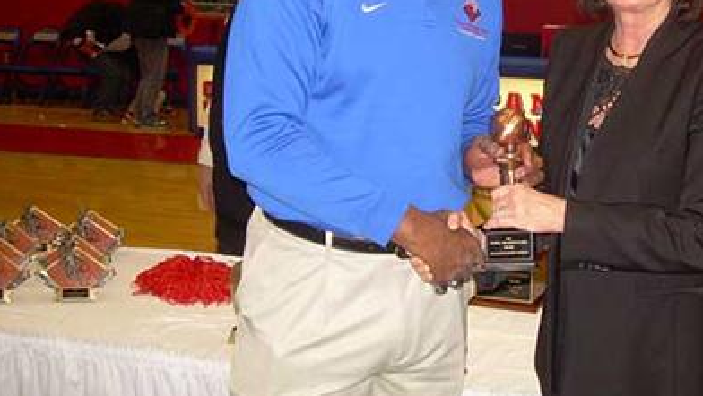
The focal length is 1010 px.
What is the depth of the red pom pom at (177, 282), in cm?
312.3
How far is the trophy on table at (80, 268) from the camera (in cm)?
308.0
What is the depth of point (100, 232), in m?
3.361
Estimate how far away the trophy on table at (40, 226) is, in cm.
340.6
